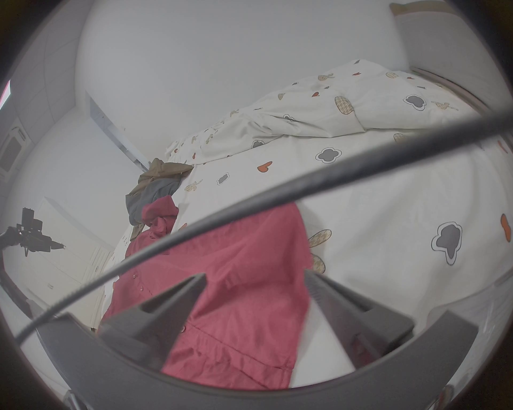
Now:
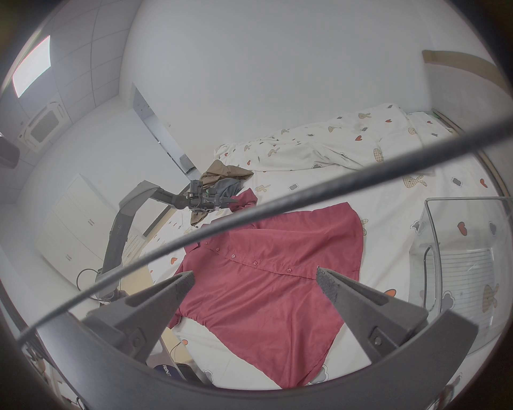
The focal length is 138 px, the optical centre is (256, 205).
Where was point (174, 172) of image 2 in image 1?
hidden
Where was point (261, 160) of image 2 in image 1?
[202, 150]
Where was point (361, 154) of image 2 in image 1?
[317, 110]
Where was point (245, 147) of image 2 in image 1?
[192, 139]
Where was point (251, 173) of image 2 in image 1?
[191, 168]
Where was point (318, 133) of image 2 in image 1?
[267, 104]
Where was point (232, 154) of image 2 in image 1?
[180, 149]
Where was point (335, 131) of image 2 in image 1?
[286, 97]
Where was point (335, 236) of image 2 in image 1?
[243, 284]
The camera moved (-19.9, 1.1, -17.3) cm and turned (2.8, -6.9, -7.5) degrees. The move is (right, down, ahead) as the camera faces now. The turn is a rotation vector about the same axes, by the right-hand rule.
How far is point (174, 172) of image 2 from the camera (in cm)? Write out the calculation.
In image 1: hidden, so can't triangulate
Depth by eye: about 310.6 cm
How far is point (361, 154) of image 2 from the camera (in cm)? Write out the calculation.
In image 1: (317, 110)
Lens distortion: too large to triangulate
Depth by eye: about 41.0 cm
